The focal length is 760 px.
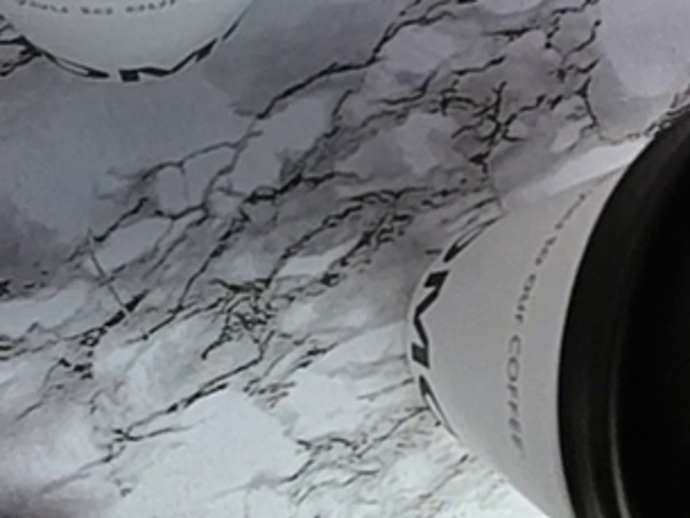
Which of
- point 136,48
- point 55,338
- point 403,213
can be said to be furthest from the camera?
point 403,213

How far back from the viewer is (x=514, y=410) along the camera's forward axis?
0.11 meters

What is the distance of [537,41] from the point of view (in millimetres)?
217

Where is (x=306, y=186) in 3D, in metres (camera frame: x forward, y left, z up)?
(0.201, 0.010, 0.019)

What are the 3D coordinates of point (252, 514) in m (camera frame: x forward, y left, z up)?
(0.195, 0.026, -0.068)

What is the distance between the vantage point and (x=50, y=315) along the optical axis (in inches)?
7.29

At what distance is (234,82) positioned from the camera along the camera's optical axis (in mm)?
197

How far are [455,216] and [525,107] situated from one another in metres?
0.04

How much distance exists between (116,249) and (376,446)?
85mm

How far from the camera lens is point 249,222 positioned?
197 millimetres

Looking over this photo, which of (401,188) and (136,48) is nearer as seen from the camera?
(136,48)

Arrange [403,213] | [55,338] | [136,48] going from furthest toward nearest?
1. [403,213]
2. [55,338]
3. [136,48]

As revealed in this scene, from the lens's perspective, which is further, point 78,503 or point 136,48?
point 78,503

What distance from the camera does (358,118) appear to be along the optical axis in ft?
0.67

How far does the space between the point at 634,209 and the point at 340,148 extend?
0.12 metres

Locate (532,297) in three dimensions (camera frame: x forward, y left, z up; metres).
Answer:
(0.109, -0.027, -0.006)

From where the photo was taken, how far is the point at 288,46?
0.655 feet

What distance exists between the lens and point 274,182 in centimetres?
19.9

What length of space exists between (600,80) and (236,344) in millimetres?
134

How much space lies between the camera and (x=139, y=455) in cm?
18.9

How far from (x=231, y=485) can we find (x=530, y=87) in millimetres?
140

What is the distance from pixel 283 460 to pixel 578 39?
0.494ft
